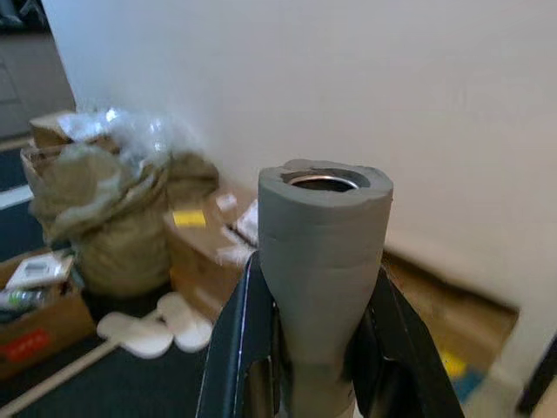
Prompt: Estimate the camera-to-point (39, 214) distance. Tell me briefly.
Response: Close to 1075mm.

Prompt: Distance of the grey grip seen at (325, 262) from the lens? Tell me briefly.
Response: About 61mm from the camera.

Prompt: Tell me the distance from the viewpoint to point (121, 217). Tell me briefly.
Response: Its depth is about 1062mm.

